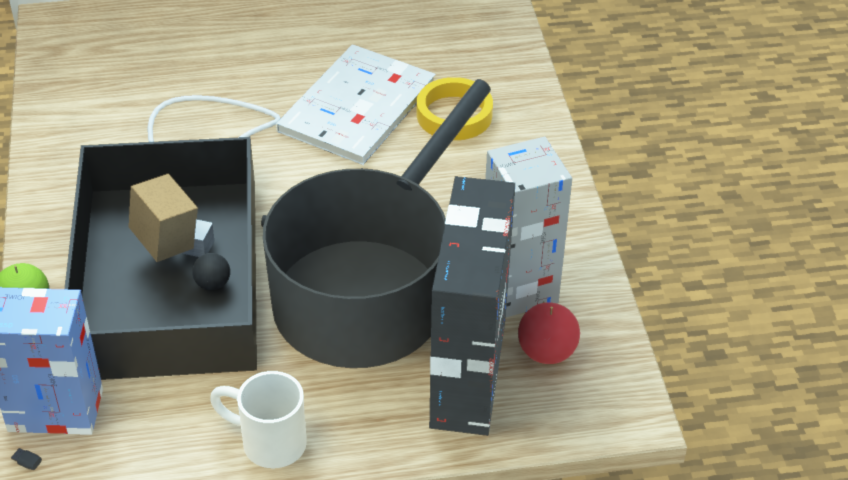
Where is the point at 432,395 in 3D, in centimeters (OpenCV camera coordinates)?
(0.9, 15.9, 150.6)

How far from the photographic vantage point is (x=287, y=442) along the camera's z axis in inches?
58.46

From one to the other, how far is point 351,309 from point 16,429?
1.214ft

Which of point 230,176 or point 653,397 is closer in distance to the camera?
point 653,397

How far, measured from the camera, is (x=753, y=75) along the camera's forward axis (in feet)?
10.403

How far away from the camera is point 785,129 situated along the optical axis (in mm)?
3046

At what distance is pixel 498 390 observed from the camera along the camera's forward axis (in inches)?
62.34

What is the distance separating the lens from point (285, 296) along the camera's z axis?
1.566 meters

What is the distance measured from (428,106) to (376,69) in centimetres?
9.1

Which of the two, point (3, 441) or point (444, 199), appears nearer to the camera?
point (3, 441)

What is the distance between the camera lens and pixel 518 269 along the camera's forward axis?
1.607 m

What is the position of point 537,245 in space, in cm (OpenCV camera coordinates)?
(12.3, 0.6, 159.1)

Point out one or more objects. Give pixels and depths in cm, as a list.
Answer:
- book [355, 104]: 189.5 cm

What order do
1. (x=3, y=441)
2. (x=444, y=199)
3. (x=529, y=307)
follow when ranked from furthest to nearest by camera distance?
(x=444, y=199) > (x=529, y=307) > (x=3, y=441)

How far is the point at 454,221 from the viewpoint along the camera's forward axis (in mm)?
1461

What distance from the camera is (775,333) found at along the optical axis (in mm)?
2650

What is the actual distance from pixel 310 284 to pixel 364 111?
0.980 feet

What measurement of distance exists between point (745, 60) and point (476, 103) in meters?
1.642
